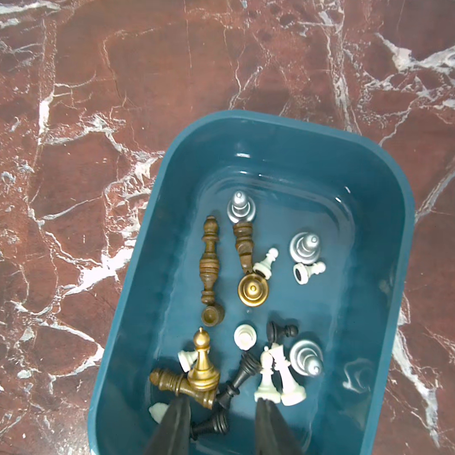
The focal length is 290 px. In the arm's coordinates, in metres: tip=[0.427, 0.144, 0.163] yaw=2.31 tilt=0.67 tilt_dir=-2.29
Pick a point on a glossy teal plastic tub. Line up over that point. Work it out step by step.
Glossy teal plastic tub: at (322, 181)
Spot straight below the gripper: (237, 355)
Offset right in the picture ≈ 0.073 m
Offset up in the picture ≈ 0.132 m
Picture right, in the arm's axes = (cos(yaw), sin(yaw)) = (cos(2.31), sin(2.31)) = (-0.674, 0.739)
Picture up, in the arm's axes = (-sin(yaw), cos(yaw)) = (-0.739, -0.674)
Move = offset right × picture right + offset up × picture up = 0.073 × (-0.674, 0.739) + 0.132 × (-0.739, -0.674) = (-0.147, -0.035) m
New position = tip + move = (0.427, 0.144) + (-0.147, -0.035) = (0.280, 0.109) m
Length of the move = √((-0.147)² + (-0.035)²) = 0.151 m
Already lined up (within 0.02 m)? 0.151 ≥ 0.02, so no
